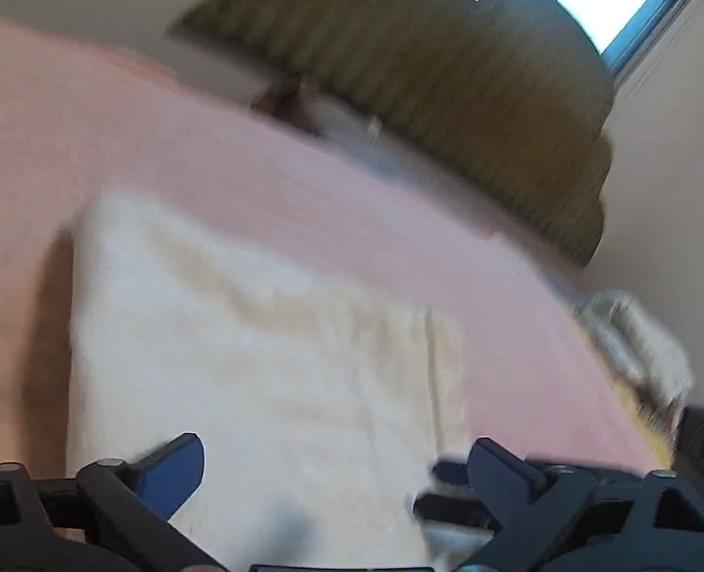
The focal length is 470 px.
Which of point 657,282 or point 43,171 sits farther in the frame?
point 657,282

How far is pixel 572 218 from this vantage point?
205.0 cm

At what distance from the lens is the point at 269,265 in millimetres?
273

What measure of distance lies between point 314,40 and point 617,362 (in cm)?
116.7

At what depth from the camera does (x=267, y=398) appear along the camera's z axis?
219 millimetres

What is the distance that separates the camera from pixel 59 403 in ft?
0.550

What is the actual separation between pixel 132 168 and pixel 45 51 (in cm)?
23.9

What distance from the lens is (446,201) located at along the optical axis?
1.270 m

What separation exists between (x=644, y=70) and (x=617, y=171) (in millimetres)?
517

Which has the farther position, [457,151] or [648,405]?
[457,151]

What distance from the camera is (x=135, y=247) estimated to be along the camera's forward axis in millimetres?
211

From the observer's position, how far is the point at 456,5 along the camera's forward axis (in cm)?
125.1

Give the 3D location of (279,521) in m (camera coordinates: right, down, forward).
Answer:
(-0.029, 0.093, 0.169)

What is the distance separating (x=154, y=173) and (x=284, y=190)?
6.33 inches

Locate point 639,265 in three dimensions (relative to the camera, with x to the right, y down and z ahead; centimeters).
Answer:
(150.2, -13.9, 213.4)

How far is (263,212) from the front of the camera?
427mm

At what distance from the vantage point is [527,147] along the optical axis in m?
1.698

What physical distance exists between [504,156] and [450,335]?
5.097ft

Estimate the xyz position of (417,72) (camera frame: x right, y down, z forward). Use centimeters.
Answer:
(20.6, -67.6, 136.8)

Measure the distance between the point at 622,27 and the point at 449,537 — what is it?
213.9cm

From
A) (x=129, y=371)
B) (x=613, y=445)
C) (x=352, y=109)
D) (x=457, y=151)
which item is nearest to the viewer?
(x=129, y=371)

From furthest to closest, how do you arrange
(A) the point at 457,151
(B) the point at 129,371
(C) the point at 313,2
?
(A) the point at 457,151
(C) the point at 313,2
(B) the point at 129,371

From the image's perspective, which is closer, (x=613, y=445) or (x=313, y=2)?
(x=613, y=445)
